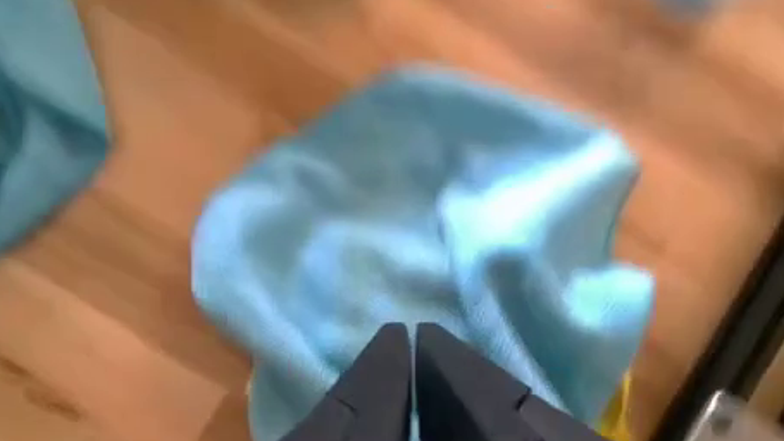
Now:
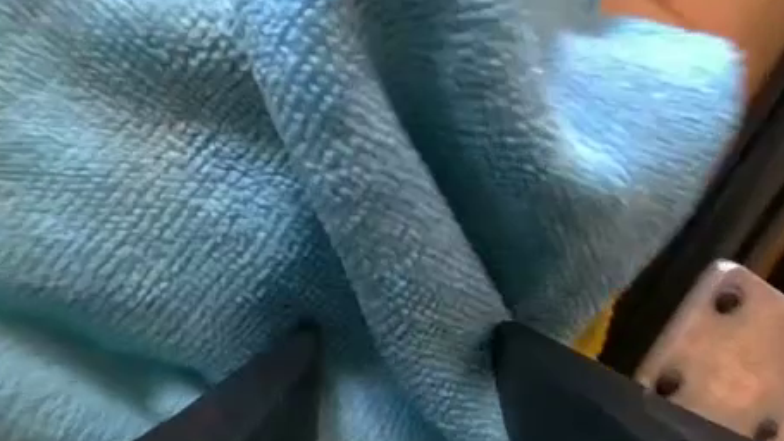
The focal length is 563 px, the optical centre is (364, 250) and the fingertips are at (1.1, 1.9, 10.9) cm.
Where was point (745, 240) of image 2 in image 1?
[733, 383]
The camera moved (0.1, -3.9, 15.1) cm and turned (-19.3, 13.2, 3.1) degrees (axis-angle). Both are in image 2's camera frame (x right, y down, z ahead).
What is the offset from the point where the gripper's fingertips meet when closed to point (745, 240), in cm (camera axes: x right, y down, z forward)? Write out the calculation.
In image 1: (733, 383)
Lens distortion: small
Without the rotation = (733, 383) rotated by (19.3, -13.2, -3.1) degrees = (566, 172)
Shift in x = 566 − 745 = -179 px
Pixels from centre = 566 − 364 = 202 px
Depth = (focal length × move right − pixels from centre × move ahead) ÷ shift = (563 × 0.1 − 202 × 15.1) ÷ (-179) = (56.3 − 3050.2) ÷ (-179) = -2993.9 ÷ (-179) = 16.7 cm
Right of the camera = (x − centre x) × depth ÷ focal length = (745 − 364) × 16.7 ÷ 563 = 11.3 cm
Down from the camera = (y − centre y) × depth ÷ focal length = (240 − 250) × 16.7 ÷ 563 = -0.3 cm
Offset = (right, down, depth) − fingertips = (11.3, -0.3, 16.7) − (1.1, 1.9, 10.9) = (10.2, -2.2, 5.8) cm
Between the fingers? no
